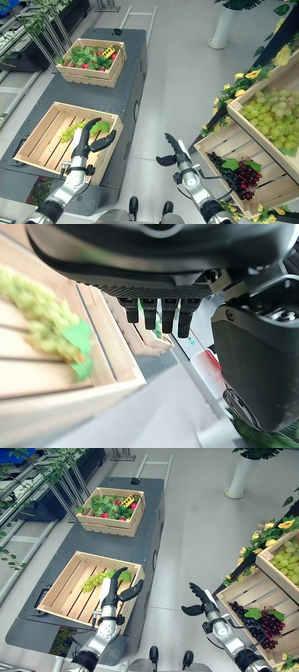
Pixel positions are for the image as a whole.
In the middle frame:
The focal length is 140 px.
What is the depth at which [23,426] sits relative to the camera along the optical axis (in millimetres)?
161

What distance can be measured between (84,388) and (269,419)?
1.166 ft

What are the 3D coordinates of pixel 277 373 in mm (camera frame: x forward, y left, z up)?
(54, -46, -13)

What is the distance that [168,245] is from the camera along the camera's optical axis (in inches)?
1.69

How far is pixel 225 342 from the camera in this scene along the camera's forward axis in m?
0.070

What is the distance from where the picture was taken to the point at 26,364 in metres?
0.259

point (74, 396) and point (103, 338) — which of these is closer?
point (74, 396)

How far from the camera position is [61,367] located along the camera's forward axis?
31.1 centimetres

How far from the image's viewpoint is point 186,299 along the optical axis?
0.112 meters

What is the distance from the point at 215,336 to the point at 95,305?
40.3 centimetres

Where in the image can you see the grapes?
(44, 319)

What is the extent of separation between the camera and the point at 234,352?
6.7cm

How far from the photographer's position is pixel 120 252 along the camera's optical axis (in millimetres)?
45

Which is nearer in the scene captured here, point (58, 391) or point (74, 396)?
point (74, 396)

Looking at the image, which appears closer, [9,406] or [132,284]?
[132,284]

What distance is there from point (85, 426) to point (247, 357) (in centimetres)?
38.7

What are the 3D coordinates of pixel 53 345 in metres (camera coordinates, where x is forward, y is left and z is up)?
(0.292, 0.213, -0.008)

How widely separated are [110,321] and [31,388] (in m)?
0.215
